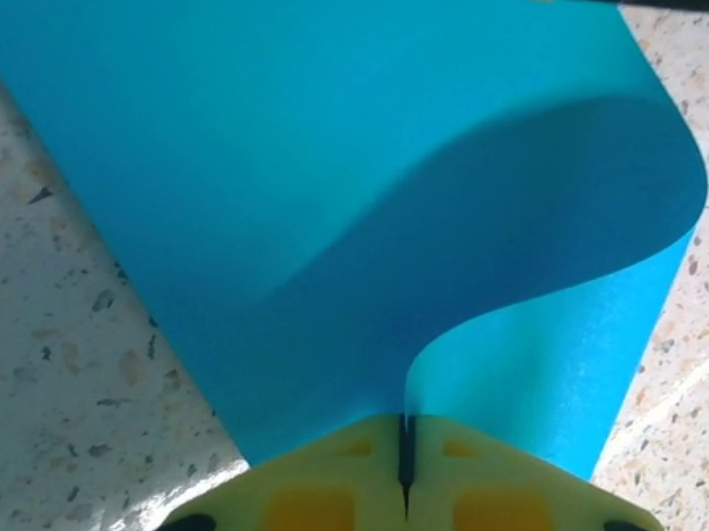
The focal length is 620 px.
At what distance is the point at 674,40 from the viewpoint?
118 millimetres

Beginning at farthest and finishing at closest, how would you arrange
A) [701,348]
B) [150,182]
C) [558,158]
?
[701,348], [558,158], [150,182]

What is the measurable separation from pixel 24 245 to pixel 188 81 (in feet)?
0.104

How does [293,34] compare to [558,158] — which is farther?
[558,158]

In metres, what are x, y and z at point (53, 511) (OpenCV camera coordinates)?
(-0.045, 0.036, 0.097)

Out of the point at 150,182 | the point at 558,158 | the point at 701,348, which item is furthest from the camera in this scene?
the point at 701,348

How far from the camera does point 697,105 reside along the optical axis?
4.87 inches

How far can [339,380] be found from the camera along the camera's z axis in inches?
4.18

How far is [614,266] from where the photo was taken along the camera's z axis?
0.119 m

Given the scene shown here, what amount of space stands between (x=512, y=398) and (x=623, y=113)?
5.8 centimetres

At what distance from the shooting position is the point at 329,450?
0.260 feet

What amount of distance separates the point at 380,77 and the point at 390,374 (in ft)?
0.165

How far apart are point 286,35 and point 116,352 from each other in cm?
5.3

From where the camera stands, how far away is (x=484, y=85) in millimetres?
103

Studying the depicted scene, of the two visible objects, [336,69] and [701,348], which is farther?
[701,348]

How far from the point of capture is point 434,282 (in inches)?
4.25

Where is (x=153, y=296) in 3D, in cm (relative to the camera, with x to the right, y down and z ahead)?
(-2.9, 0.4, 9.4)

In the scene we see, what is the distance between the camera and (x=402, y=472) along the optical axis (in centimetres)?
7.6

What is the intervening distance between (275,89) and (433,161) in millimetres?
29

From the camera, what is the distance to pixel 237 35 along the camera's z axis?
0.088 meters

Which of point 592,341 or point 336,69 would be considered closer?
point 336,69

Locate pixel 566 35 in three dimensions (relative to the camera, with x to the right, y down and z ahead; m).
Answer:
(0.038, -0.041, 0.106)

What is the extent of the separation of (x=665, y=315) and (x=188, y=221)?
104 millimetres
